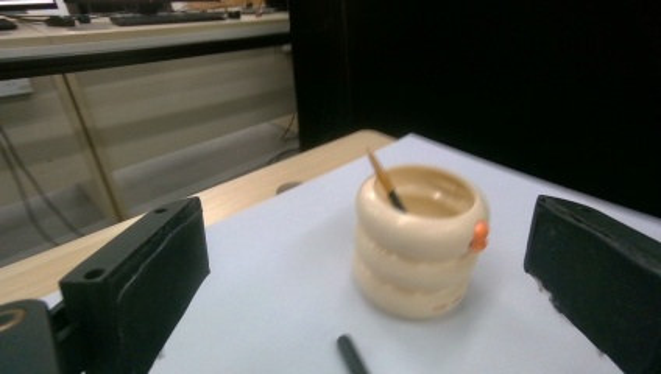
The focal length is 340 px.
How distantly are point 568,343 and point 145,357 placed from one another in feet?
1.005

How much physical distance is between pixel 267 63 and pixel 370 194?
155.5 cm

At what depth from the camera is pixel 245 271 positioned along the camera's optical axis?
317 millimetres

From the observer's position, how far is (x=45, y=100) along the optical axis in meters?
1.077

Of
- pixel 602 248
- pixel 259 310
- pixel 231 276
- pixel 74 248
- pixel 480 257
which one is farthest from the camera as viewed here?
pixel 74 248

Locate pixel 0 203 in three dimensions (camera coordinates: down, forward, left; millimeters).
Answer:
(52, 1093, 1071)

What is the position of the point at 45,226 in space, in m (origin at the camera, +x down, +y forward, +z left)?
(0.143, 1.219, 1.034)

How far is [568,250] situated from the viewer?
7.1 centimetres

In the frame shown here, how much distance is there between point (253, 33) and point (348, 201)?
3.066 feet

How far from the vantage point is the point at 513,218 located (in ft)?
1.296

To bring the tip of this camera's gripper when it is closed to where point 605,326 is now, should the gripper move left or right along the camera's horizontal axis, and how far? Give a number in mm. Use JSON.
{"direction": "right", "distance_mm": 45}

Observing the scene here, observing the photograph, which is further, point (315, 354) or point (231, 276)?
point (231, 276)

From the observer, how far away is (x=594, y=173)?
795mm

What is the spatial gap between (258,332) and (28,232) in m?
1.377

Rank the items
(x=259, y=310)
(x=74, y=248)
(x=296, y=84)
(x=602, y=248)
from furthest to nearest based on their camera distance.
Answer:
1. (x=296, y=84)
2. (x=74, y=248)
3. (x=259, y=310)
4. (x=602, y=248)

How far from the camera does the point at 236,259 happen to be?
0.331 metres

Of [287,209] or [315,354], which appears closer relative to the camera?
[315,354]

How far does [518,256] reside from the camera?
0.341 m

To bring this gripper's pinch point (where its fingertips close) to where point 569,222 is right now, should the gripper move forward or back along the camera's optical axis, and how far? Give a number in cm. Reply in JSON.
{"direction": "back", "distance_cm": 4.4}

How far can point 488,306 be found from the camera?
28.9 cm

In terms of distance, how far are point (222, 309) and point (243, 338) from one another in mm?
36

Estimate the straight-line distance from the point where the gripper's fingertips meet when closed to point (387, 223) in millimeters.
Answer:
128

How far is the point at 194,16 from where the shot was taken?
145.2 cm

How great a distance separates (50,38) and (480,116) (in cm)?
130.2

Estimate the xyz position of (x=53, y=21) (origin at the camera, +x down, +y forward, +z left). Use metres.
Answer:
(-0.608, 1.226, 1.010)

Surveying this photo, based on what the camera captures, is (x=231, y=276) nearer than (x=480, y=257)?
Yes

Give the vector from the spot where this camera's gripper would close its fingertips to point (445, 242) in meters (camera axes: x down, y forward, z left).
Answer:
(0.029, 0.113, -0.067)
